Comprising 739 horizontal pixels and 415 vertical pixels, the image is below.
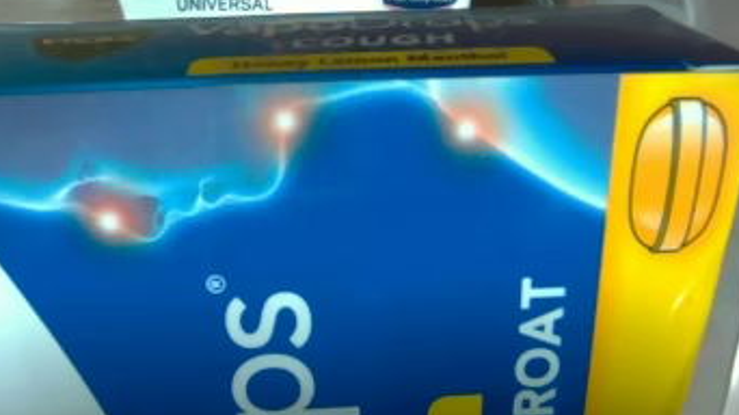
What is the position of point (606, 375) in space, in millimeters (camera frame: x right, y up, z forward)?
(24, -17, 73)

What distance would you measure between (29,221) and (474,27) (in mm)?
49

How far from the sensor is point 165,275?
0.209ft

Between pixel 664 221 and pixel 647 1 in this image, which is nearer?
pixel 664 221

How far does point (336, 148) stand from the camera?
61mm

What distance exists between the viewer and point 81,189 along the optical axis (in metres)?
0.060

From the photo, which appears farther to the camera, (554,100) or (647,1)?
(647,1)

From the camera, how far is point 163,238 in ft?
0.205

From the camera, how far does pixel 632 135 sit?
0.205ft

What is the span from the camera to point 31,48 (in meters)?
0.067

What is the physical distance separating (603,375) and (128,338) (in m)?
0.047

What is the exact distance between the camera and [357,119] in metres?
0.060

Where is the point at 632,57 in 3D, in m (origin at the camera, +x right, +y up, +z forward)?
(0.023, 0.014, 0.063)

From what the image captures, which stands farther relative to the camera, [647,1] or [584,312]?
[647,1]

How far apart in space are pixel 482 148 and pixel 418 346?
0.021m

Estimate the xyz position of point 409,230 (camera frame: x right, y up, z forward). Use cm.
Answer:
(0.4, -0.2, 6.4)

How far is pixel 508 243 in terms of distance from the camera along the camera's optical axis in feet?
0.216

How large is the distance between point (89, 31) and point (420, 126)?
0.039m

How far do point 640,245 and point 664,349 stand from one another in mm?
13

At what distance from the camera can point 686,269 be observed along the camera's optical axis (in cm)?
6.8

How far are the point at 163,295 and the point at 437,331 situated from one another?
2.6cm
